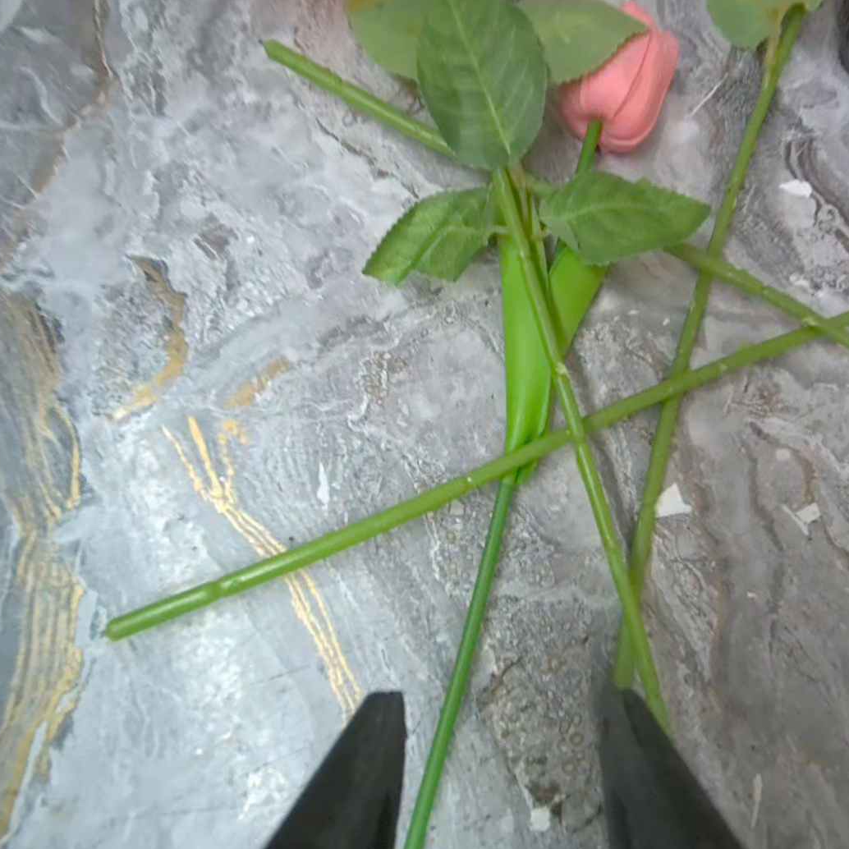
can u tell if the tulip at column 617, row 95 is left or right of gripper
Right for the tulip at column 617, row 95.
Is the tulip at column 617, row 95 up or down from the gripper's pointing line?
In gripper coordinates, the vertical direction toward the tulip at column 617, row 95 is up.
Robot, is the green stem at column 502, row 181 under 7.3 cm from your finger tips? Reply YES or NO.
NO
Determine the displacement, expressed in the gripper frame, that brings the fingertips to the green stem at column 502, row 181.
Move the gripper 0.3 cm to the left, 6.8 cm up and 13.2 cm forward.
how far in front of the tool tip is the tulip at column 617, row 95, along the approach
15.2 cm more.
